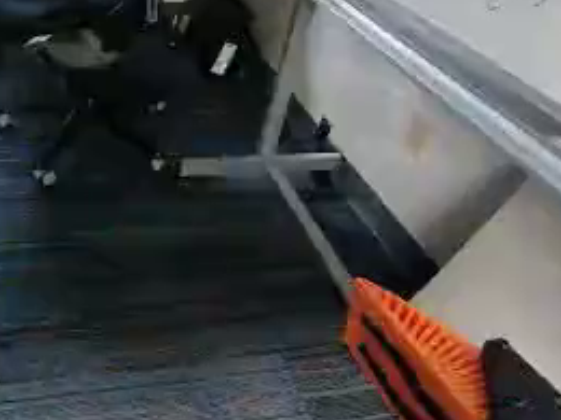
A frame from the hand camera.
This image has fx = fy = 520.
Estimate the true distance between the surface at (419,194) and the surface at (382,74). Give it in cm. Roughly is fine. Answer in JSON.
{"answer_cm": 37}
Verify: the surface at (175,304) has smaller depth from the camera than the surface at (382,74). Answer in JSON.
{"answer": true}
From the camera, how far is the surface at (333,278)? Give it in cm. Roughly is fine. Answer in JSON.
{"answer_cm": 144}
